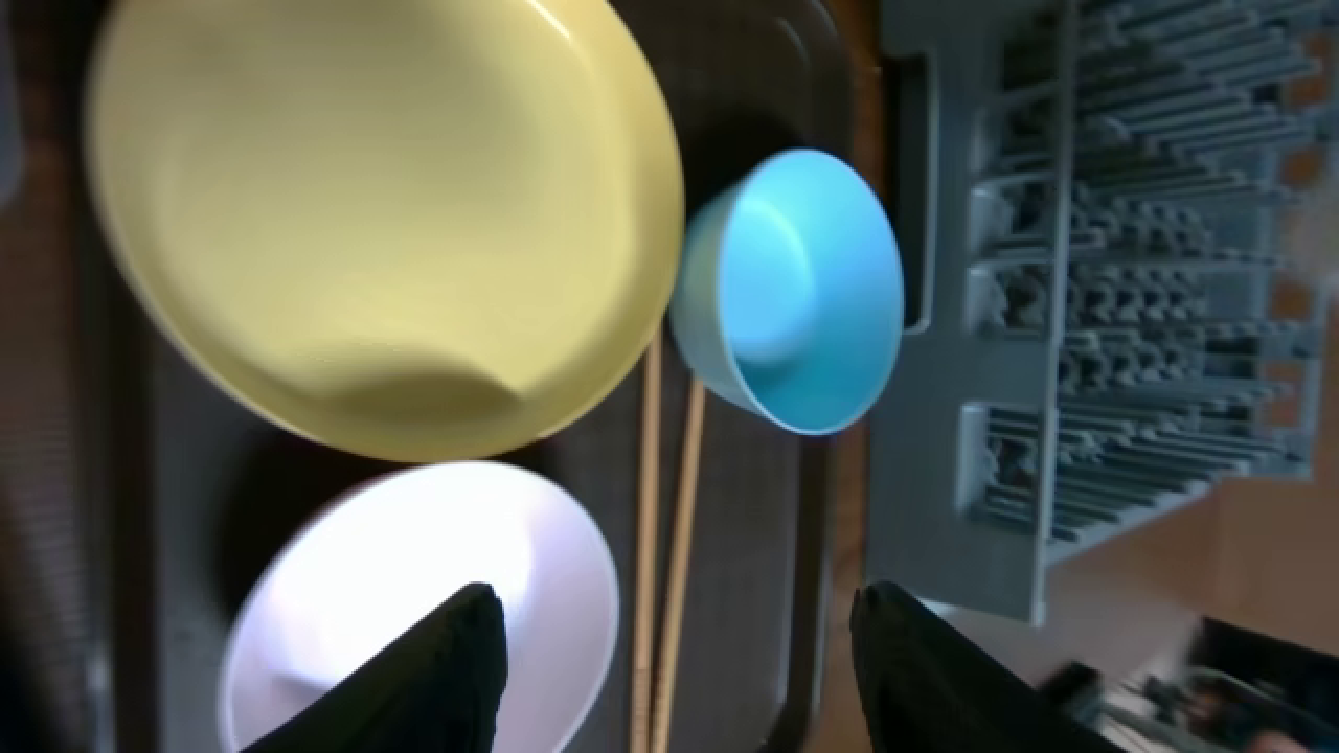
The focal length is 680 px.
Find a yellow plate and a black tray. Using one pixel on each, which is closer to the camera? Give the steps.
Yellow plate: pixel (388, 178), depth ≈ 23.1 cm
Black tray: pixel (206, 482), depth ≈ 20.9 cm
Comparison: 20.9 < 23.1
Answer: black tray
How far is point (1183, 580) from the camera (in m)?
0.73
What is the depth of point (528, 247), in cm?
26.2
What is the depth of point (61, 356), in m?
0.19
